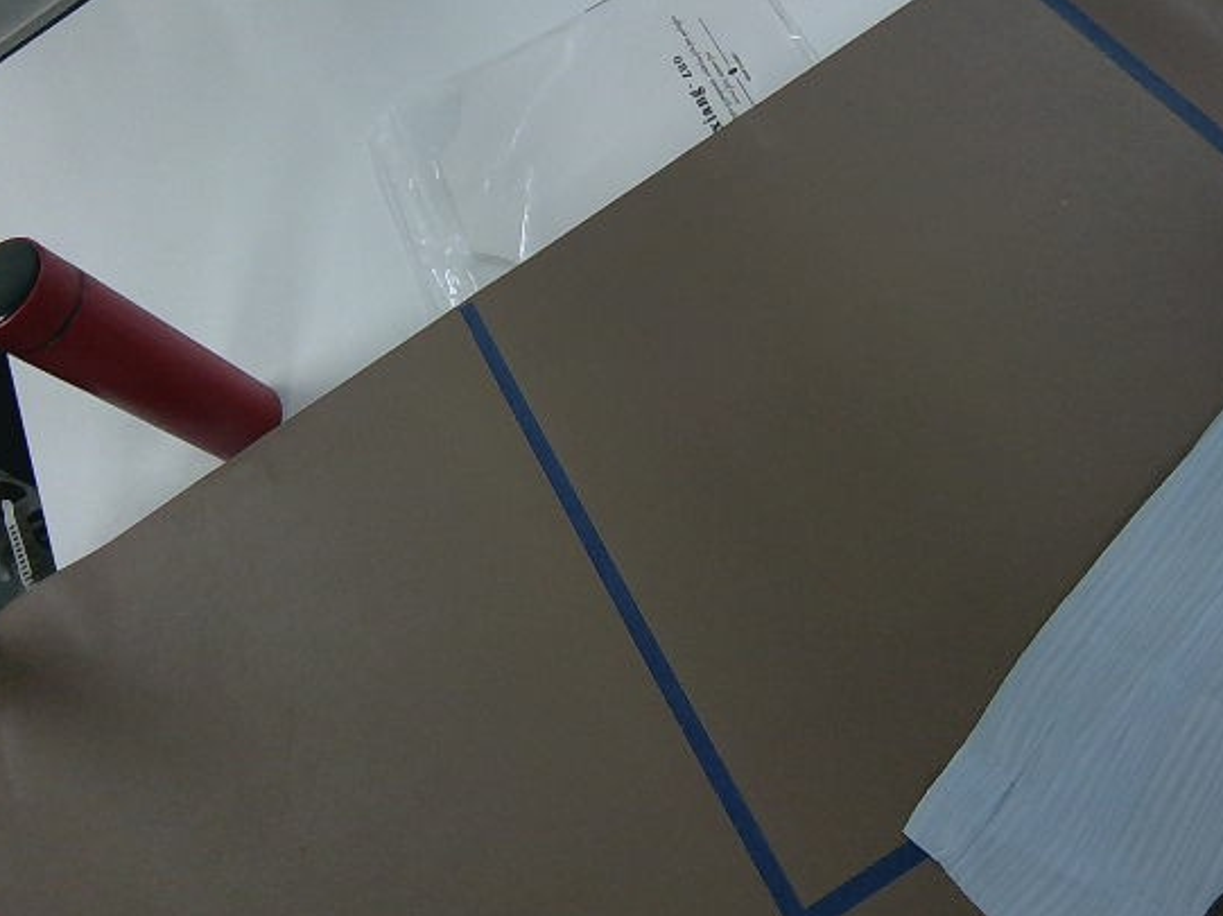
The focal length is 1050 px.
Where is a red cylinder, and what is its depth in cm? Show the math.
Pixel: (66, 322)
Opposite edges: (100, 396), (142, 311)
Apparent size = √((142 - 100)² + (396 - 311)²) = 95 px
True size ≈ 6.0 cm
Depth = focal length · true size / apparent size = 1050 · 6.0 / 95 = 66.3 cm
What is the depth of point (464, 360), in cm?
64.2
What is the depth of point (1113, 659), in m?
0.476
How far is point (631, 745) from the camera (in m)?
0.521
